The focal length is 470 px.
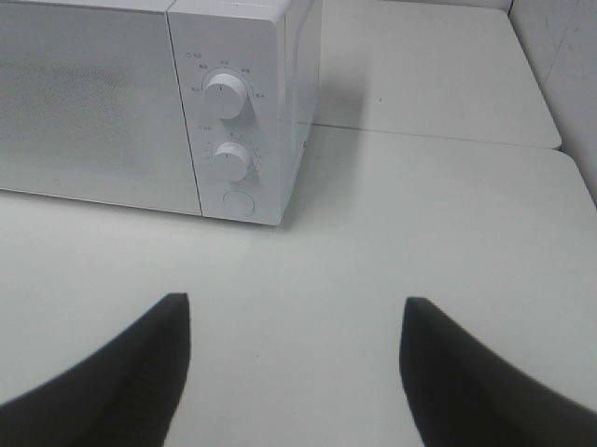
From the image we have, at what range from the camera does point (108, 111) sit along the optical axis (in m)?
0.296

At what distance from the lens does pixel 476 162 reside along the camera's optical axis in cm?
40.8

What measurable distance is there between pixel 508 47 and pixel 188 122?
436 mm

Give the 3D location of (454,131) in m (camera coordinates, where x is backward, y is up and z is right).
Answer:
(-0.452, 0.073, 0.150)

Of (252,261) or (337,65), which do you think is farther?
(337,65)

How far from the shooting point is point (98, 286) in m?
0.317

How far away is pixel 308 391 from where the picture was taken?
0.273 meters

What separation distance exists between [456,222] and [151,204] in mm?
234

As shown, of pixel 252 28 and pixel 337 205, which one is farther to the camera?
pixel 337 205

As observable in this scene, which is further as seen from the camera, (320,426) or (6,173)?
(6,173)

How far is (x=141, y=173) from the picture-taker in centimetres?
33.0

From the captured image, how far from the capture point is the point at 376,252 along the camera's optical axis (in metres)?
0.341

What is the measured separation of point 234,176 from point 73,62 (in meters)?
0.114

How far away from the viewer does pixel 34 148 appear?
33.1cm

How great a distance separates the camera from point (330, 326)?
0.299 metres

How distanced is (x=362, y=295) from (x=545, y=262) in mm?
139

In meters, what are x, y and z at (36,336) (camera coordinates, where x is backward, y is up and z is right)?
(-0.295, -0.081, -0.164)
